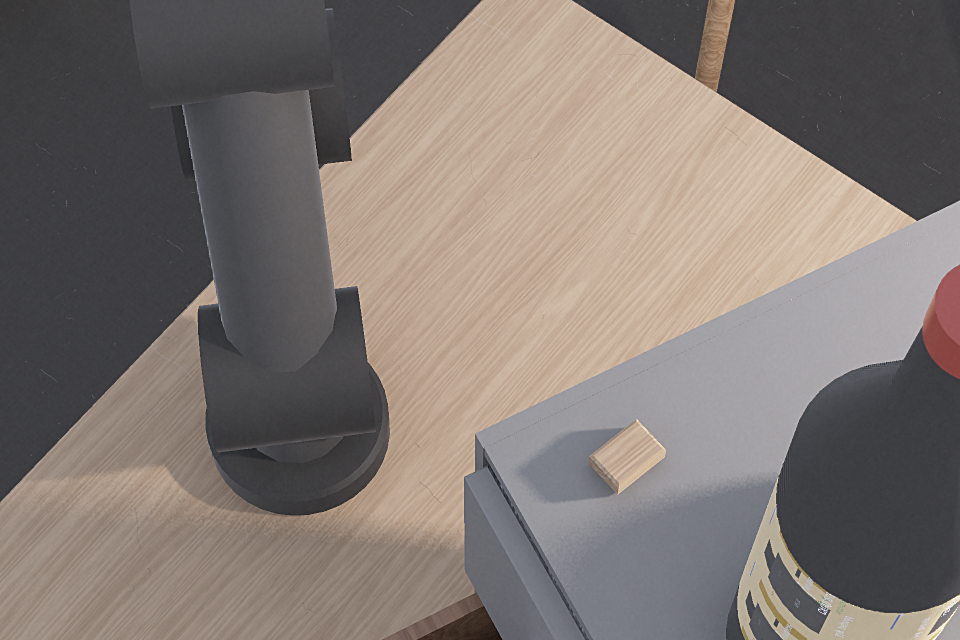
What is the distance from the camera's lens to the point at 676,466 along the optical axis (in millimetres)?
847

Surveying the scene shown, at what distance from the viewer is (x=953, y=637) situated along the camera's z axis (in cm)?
81.4

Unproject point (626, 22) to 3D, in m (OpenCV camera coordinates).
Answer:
(0.185, -0.376, 2.506)

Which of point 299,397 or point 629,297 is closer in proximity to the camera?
point 299,397

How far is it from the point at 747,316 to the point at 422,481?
0.583 m

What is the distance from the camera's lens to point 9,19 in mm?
2504

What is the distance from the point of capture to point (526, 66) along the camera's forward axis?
1587 mm

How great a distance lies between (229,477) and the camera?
1396 millimetres

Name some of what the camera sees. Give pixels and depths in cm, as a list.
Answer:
- block (627, 456): 83.9 cm

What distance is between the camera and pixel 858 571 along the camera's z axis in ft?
2.092

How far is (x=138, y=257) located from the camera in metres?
2.352

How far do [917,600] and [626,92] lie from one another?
96.5 centimetres

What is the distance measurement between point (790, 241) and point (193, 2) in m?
0.580

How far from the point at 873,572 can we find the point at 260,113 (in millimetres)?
623

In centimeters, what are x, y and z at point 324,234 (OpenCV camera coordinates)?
(-9.9, -5.5, 126.5)

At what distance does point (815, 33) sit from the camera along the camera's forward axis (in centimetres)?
249.9

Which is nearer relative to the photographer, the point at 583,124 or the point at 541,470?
the point at 541,470

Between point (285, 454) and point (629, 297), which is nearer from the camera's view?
point (285, 454)
